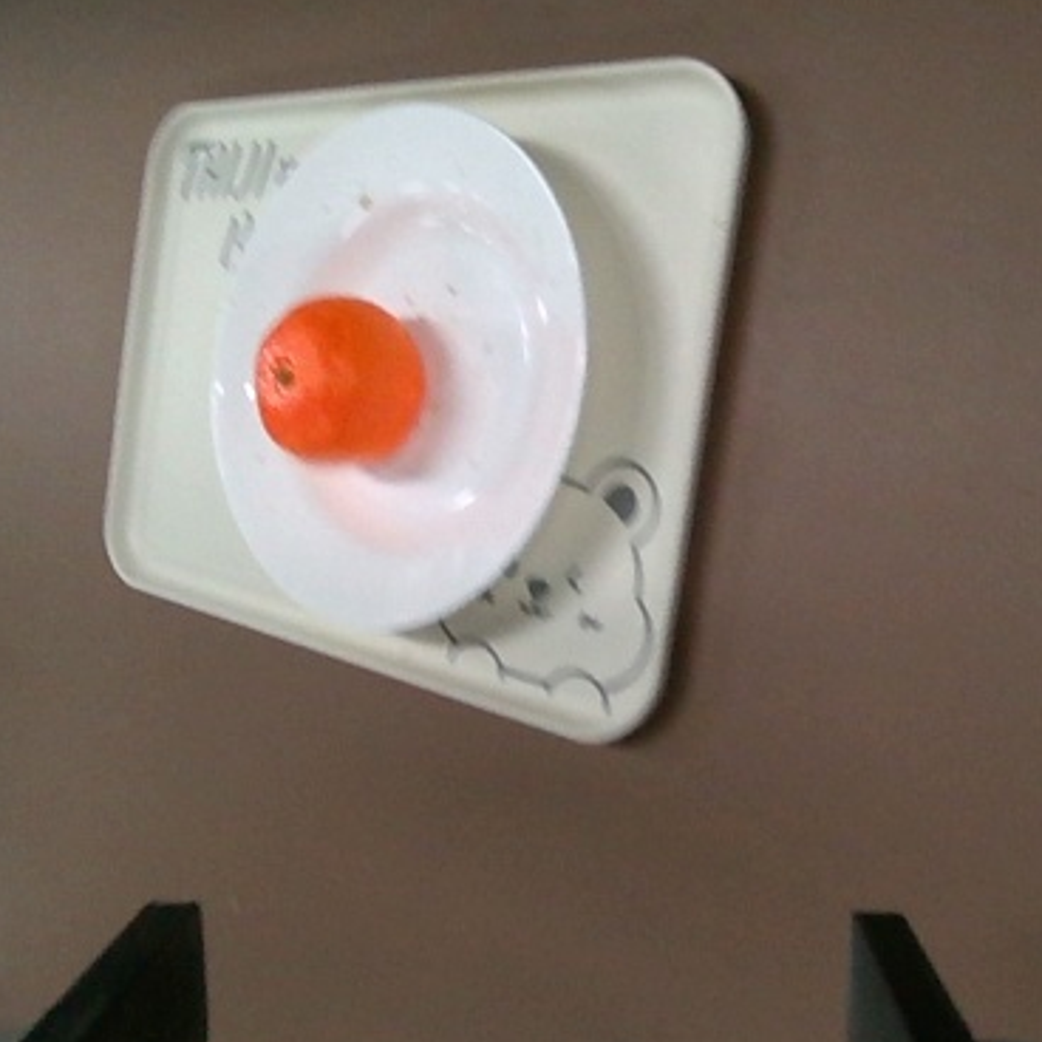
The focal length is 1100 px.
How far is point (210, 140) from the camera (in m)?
0.597
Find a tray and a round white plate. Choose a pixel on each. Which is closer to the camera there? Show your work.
Tray: pixel (635, 142), depth ≈ 43.8 cm
Round white plate: pixel (414, 208), depth ≈ 49.6 cm
Depths: 43.8 < 49.6
Closer to the camera: tray
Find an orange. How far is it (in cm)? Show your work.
Location: (338, 369)
Edge pixels: (256, 379), (423, 379)
Apparent size = 423 - 256 = 167 px
True size ≈ 7.0 cm
Distance = focal length * true size / apparent size = 1100 * 7.0 / 167 = 46.1 cm
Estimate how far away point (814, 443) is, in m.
0.396
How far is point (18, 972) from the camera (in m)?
0.691
